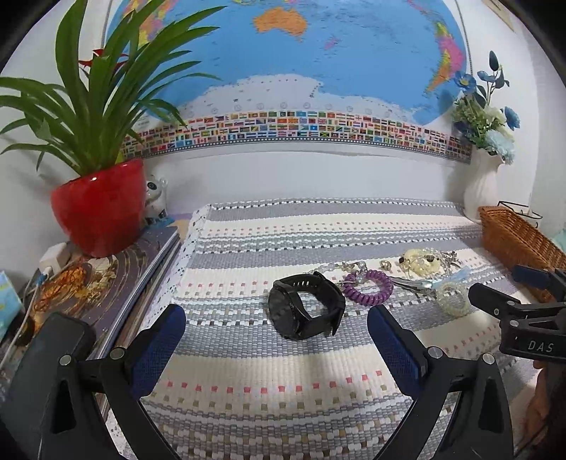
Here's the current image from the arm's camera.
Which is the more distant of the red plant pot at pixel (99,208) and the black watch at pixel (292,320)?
The red plant pot.
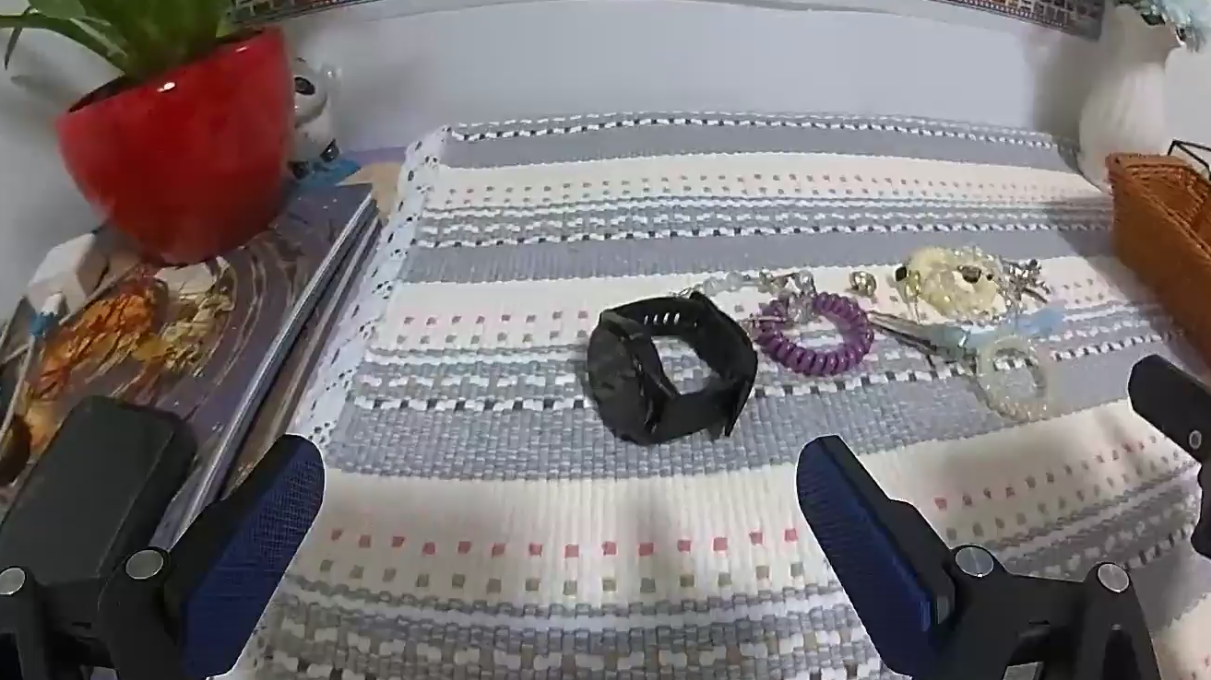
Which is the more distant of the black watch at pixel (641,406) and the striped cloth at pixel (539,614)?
The black watch.
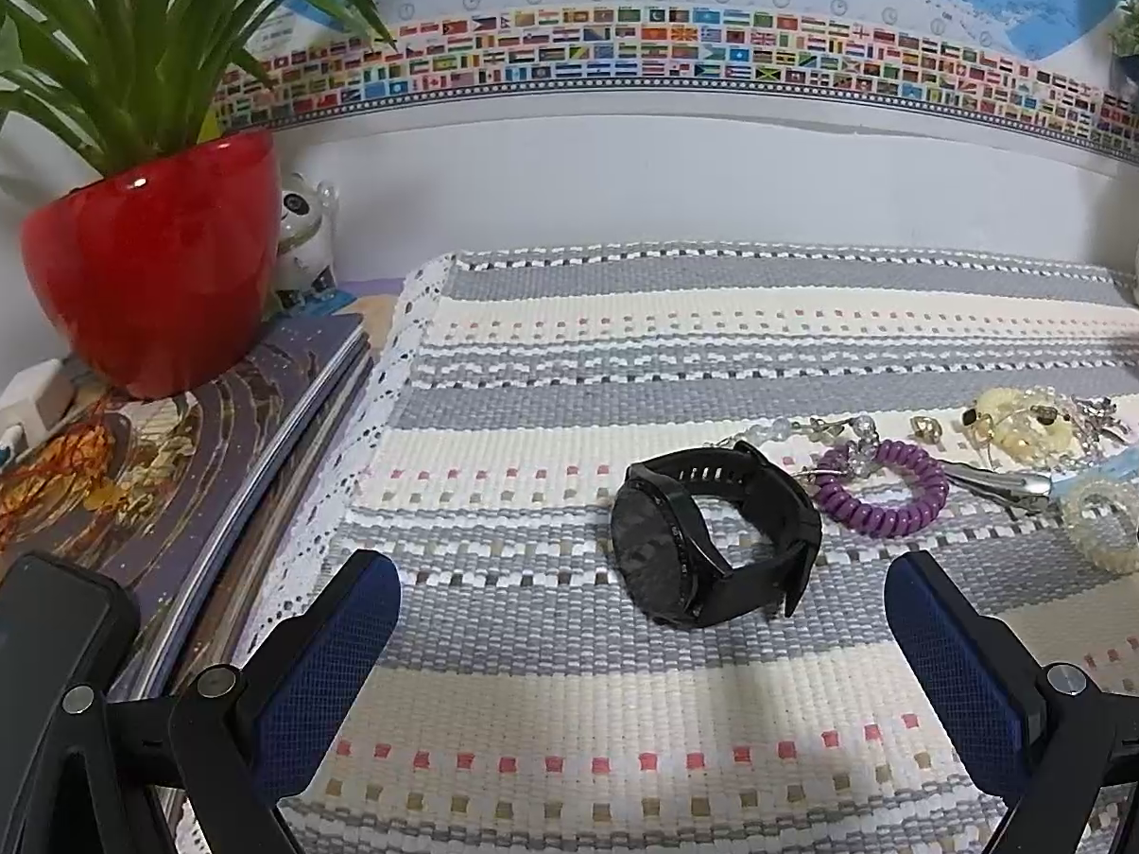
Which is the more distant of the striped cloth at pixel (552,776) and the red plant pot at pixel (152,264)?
The red plant pot.
